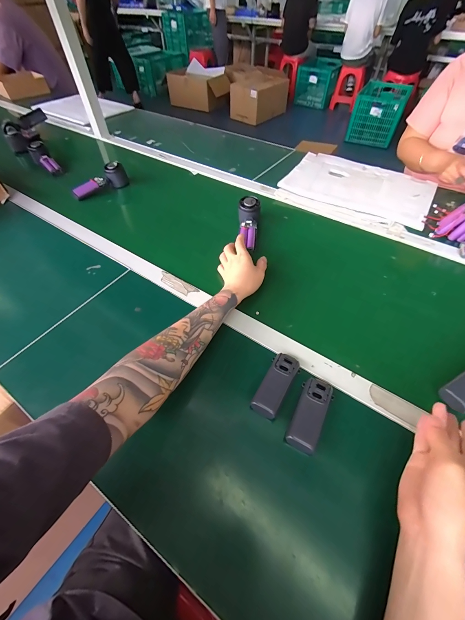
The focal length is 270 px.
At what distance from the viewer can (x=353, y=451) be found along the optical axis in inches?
14.05

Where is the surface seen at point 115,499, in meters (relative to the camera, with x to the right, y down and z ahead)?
(-0.178, 0.290, 0.408)

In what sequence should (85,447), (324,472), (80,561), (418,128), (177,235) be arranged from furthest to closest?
(177,235)
(418,128)
(80,561)
(324,472)
(85,447)

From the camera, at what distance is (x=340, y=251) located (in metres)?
0.622

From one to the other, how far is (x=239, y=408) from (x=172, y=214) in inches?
49.68

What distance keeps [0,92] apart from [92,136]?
89.1cm

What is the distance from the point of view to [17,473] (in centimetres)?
20.0

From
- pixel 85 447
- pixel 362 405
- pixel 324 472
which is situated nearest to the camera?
pixel 85 447

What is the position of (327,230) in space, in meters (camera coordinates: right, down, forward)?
(0.240, -0.201, 0.671)

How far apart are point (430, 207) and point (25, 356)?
99.0cm

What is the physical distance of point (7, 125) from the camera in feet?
3.300

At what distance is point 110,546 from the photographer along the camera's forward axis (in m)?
0.435

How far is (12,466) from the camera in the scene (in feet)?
0.664

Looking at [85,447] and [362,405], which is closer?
[85,447]

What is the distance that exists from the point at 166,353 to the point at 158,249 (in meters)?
1.342

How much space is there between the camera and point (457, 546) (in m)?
0.244

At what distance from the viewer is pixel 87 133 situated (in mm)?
1023

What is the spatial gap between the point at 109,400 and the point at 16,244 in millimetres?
661

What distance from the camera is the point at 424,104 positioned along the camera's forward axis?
896mm

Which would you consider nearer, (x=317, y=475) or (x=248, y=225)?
(x=317, y=475)

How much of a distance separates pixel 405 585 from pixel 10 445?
14.81 inches

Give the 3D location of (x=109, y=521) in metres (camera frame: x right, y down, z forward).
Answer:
(-0.217, 0.374, 0.471)

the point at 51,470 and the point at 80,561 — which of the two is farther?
the point at 80,561
